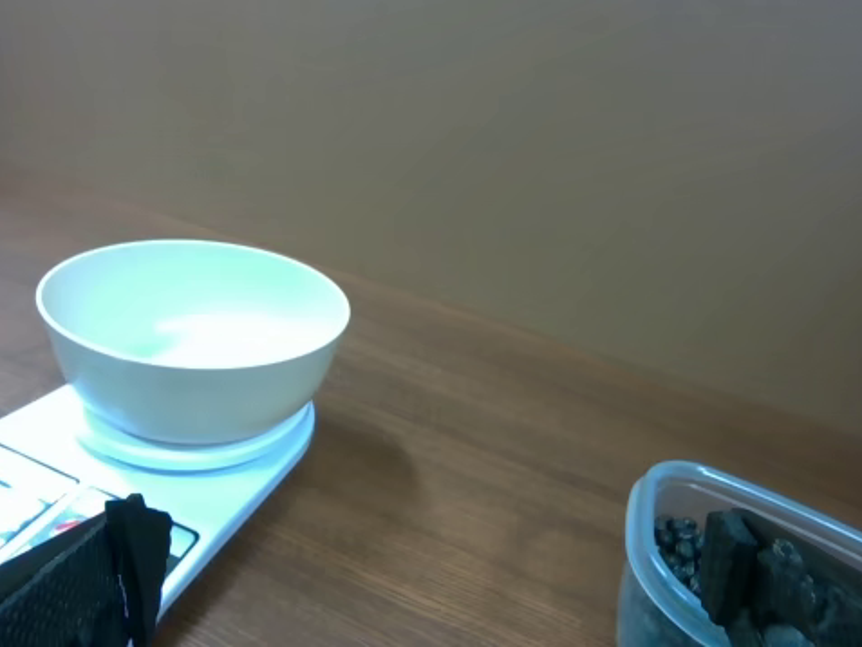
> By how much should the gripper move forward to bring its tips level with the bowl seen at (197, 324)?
approx. 0.293 m
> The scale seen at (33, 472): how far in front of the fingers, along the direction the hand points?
approx. 0.165 m
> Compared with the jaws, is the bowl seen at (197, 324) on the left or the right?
left
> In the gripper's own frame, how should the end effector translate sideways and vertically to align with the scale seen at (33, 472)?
0.207 m to the left, 0.123 m down
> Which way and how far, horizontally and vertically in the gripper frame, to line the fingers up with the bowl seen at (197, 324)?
0.166 m to the left, 0.099 m down
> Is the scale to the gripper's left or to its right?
left
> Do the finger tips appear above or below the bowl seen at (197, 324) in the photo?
below
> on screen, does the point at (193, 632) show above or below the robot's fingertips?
below
